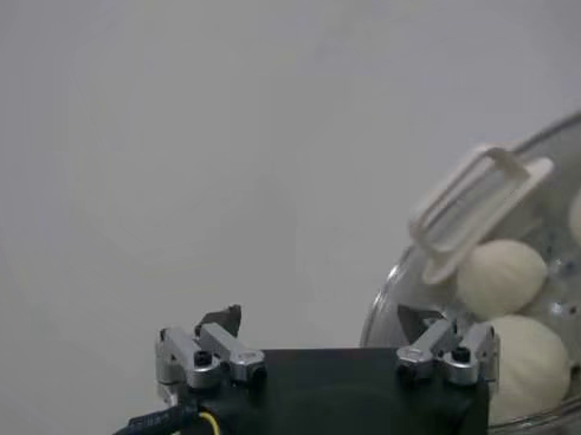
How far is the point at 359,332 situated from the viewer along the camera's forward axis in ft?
2.019

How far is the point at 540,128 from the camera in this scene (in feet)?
2.077

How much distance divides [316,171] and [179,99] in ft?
0.777

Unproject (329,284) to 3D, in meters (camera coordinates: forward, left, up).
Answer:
(0.611, -0.061, -0.105)

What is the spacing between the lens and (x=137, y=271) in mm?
585

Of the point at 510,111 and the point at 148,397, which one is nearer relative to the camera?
the point at 148,397

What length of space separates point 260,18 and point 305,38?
0.250ft

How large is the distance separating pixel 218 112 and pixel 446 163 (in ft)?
1.215

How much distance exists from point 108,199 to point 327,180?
0.332m

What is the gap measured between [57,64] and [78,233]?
255 mm

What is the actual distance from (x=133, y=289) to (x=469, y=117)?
0.592 m

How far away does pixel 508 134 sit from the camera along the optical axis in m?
0.631

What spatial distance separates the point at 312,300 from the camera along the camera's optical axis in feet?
1.996

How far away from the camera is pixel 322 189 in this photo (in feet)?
2.007

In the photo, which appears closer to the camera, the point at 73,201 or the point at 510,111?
the point at 73,201

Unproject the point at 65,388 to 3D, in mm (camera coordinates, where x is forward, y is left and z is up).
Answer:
(572, 332, -252)

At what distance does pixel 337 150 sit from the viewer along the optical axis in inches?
24.19

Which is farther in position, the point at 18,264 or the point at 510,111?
the point at 510,111

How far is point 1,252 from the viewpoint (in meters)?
0.572

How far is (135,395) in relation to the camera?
581 millimetres

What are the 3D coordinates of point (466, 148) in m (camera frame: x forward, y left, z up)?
(0.630, -0.287, 0.112)
